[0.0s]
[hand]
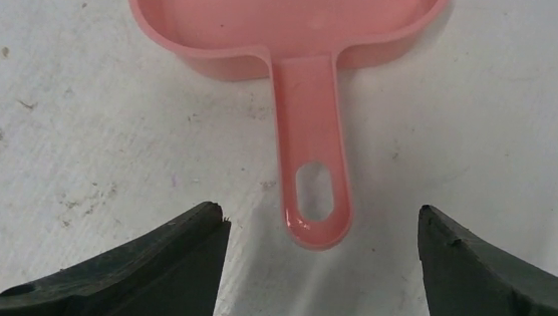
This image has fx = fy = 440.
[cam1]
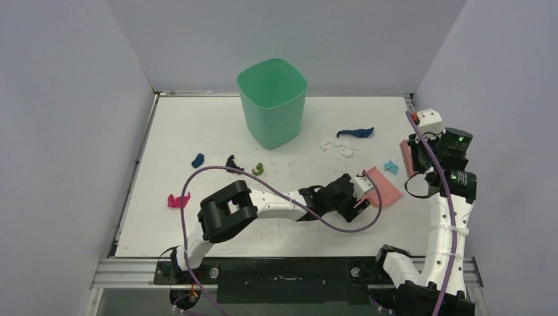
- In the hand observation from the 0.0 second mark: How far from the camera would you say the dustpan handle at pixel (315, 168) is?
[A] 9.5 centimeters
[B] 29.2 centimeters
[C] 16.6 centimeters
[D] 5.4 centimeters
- [C] 16.6 centimeters
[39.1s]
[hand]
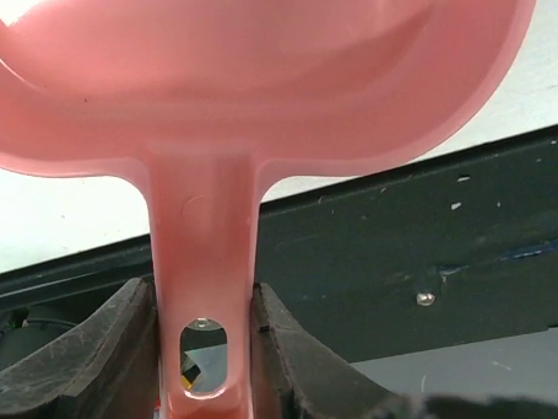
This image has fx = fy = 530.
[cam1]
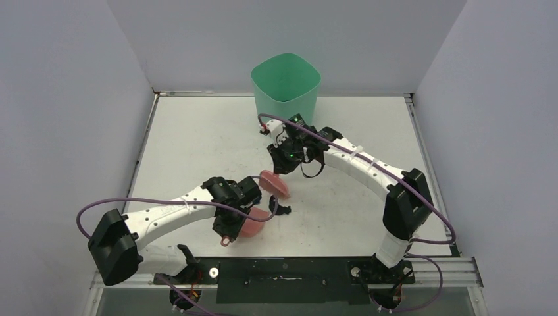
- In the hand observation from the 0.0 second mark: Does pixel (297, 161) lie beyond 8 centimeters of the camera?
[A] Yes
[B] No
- [A] Yes
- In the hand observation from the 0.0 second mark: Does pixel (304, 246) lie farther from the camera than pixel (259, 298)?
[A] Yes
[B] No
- [B] No
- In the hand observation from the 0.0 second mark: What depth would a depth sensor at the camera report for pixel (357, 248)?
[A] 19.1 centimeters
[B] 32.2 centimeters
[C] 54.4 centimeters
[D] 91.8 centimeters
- [A] 19.1 centimeters
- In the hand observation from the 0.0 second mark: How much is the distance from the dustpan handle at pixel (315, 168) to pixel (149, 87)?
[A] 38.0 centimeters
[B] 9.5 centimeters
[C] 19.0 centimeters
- [B] 9.5 centimeters
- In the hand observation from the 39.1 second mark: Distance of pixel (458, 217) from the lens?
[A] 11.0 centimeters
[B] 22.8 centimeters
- [B] 22.8 centimeters
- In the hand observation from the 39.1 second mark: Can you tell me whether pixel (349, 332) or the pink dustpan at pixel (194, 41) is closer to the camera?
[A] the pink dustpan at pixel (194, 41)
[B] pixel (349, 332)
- [A] the pink dustpan at pixel (194, 41)
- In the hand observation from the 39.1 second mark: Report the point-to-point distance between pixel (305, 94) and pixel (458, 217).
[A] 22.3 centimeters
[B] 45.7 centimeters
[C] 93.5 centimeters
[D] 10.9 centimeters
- [D] 10.9 centimeters
